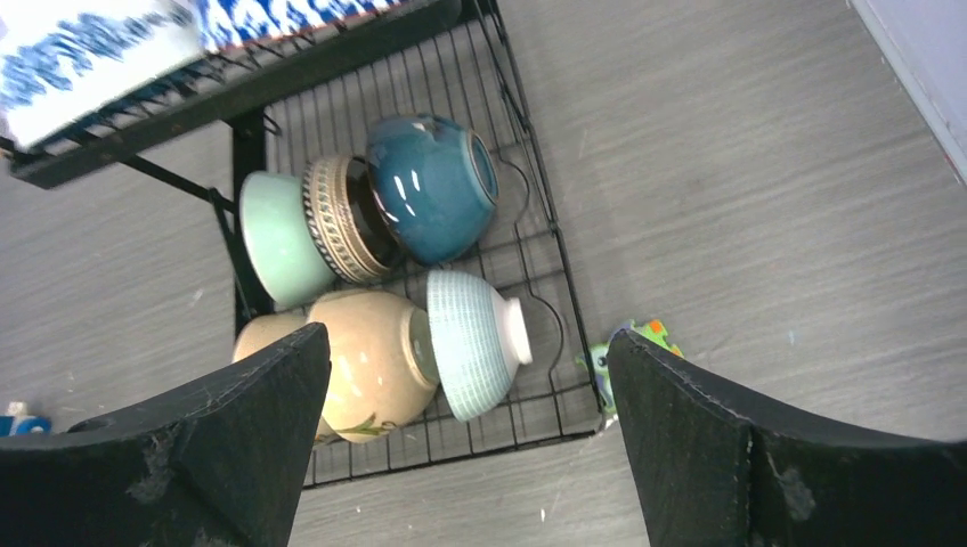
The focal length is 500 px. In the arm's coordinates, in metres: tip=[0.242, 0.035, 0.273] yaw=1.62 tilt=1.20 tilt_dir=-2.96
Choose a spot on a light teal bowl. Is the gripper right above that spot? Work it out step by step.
Light teal bowl: at (293, 272)
Going straight down, the gripper lands at: (575, 396)
Gap right in the picture ≈ -0.203 m
Gap up in the picture ≈ 0.093 m
Picture right, in the arm's axes = (cos(yaw), sin(yaw)) = (cos(1.62), sin(1.62)) = (-0.049, 0.999)
Picture up, in the arm's axes = (-sin(yaw), cos(yaw)) = (-0.999, -0.049)
Move = gap right × picture right + gap up × picture up = -0.203 × (-0.049, 0.999) + 0.093 × (-0.999, -0.049) = (-0.083, -0.207) m
Goal = tip + move = (0.242, 0.035) + (-0.083, -0.207) = (0.159, -0.172) m
Length of the move = √((-0.083)² + (-0.207)²) = 0.223 m
Lined up (within 0.02 m)? 0.223 ≥ 0.02, so no
